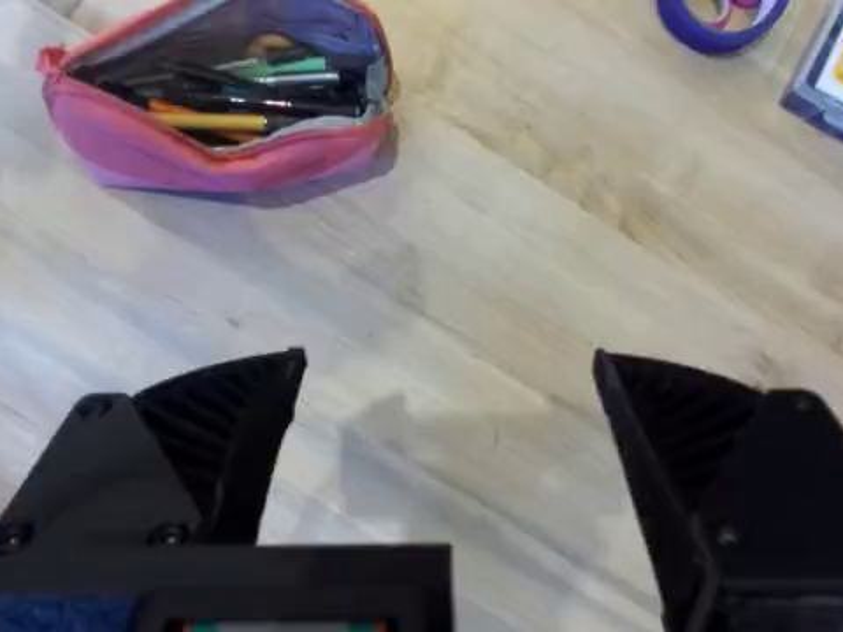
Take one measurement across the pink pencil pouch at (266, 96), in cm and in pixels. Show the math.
Physical size ≈ 21.0 cm
Opposite edges: (44, 96), (387, 96)
Size in the image = 387 - 44 = 343 px
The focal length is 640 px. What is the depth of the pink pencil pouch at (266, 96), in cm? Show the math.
Distance = focal length · physical size / size in the image = 640 · 21.0 / 343 = 39.2 cm
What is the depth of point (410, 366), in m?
0.460
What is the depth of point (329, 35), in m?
0.432
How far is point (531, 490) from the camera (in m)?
0.455
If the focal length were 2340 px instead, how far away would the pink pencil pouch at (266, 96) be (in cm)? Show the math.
Distance = focal length · physical size / size in the image = 2340 · 21.0 / 343 = 143.3 cm
